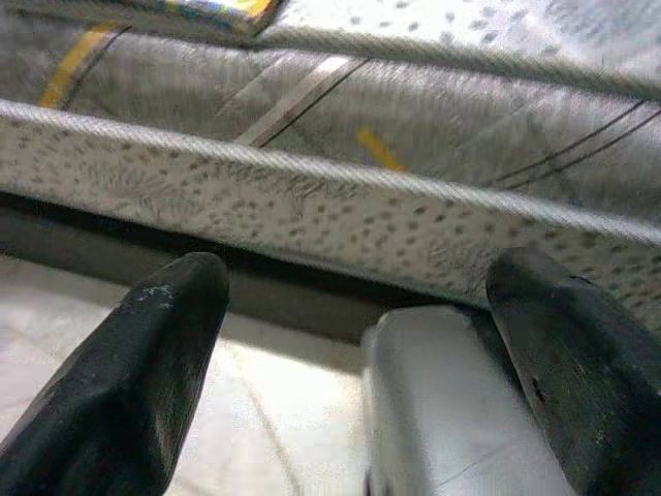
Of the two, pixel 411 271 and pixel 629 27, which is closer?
pixel 629 27

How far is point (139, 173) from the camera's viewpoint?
0.327m

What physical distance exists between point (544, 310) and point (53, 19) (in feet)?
1.115

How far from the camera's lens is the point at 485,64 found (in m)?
0.203

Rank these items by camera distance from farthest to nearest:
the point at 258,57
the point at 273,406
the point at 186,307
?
the point at 273,406, the point at 258,57, the point at 186,307

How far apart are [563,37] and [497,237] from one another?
11.5cm

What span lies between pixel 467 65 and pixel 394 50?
0.122 ft

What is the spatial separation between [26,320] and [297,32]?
602mm

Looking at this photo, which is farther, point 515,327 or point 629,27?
point 629,27

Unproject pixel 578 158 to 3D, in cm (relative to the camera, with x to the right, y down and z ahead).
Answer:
(12.4, -4.6, 20.9)

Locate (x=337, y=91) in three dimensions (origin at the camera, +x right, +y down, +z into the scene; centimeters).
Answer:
(0.2, -8.5, 22.5)

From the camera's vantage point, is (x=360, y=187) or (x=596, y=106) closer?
(x=596, y=106)

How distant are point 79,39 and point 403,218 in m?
0.246

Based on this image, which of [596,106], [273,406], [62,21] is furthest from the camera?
[273,406]

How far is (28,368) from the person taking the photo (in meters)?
0.564

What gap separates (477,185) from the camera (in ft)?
0.771

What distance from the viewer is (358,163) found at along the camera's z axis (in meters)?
0.252

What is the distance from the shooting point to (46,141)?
32.4cm

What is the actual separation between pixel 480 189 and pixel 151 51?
220 mm

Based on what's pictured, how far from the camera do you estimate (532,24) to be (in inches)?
8.13

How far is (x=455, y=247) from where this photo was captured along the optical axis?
0.955 feet

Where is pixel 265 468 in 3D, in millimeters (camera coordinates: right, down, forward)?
(-79, 257, 488)

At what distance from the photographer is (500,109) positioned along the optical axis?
0.206m
